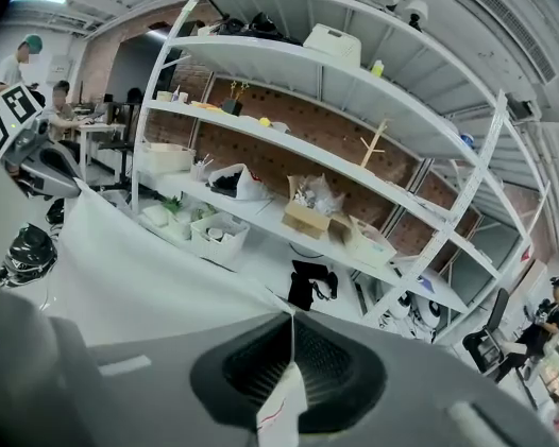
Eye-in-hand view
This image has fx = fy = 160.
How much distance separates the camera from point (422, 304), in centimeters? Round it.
I'd estimate 105 cm.
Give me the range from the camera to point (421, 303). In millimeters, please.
Somewhere near 1066 mm.
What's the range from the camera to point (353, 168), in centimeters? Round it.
Approximately 65 cm.
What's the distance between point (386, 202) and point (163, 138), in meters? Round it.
Looks like 2.38 m.
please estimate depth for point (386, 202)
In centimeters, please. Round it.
I'd estimate 124 cm.
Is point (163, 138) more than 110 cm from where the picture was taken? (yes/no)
yes
